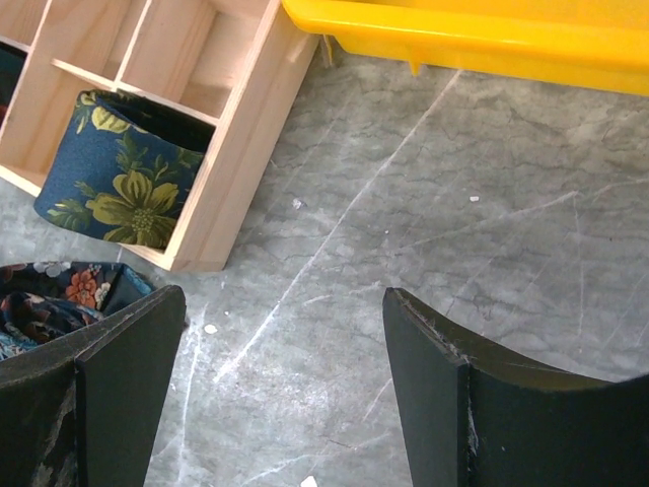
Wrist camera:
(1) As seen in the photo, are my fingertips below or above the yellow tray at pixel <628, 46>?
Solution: Below.
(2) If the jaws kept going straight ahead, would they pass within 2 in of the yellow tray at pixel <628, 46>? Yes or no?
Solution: No.
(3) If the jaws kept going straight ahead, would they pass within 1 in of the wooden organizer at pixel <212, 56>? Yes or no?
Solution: No.
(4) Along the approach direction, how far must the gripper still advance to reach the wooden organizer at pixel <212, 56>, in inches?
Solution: 7.7 in.
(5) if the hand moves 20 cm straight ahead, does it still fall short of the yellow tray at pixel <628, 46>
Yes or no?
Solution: No.
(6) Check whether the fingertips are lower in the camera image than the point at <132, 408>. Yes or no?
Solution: No.
